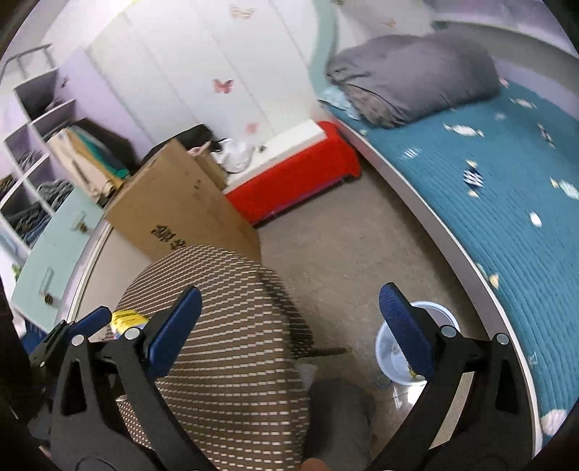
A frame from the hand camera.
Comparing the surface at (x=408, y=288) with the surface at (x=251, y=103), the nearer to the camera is the surface at (x=408, y=288).
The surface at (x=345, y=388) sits 13 inches from the camera.
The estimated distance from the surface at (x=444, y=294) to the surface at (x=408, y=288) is 6 inches.
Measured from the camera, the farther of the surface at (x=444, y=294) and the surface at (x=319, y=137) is the surface at (x=319, y=137).
